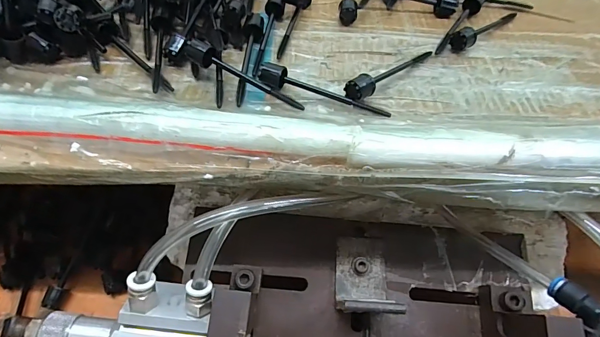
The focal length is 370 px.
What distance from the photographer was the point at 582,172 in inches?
8.31

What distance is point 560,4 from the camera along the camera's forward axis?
1.111ft

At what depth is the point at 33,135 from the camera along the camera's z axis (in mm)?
207

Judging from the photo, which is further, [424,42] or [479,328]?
[424,42]

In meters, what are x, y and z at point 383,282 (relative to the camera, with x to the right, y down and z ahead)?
(0.059, 0.080, 0.261)

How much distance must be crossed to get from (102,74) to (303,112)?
0.452ft

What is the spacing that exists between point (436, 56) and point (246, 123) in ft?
0.544

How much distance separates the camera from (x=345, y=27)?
29.9 centimetres

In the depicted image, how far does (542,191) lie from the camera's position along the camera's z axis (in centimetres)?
21.4

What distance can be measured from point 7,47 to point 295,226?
0.226 m

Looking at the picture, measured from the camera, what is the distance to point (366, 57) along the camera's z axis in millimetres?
280

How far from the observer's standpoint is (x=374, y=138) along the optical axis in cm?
20.4

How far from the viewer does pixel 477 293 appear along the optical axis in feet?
0.867

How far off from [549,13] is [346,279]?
0.294 meters

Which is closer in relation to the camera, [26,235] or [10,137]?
[10,137]

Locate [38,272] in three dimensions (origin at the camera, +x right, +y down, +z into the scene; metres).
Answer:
(-0.213, 0.085, 0.302)

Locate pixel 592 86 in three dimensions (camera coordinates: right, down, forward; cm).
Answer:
(21.1, -5.9, 26.8)

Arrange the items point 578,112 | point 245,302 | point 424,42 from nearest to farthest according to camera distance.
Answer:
point 245,302, point 578,112, point 424,42

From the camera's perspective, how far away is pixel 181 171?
207 millimetres

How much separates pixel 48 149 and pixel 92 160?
26 mm

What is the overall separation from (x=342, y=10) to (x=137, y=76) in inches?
6.41

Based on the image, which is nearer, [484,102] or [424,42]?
[484,102]

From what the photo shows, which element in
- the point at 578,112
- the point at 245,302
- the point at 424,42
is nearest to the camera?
the point at 245,302
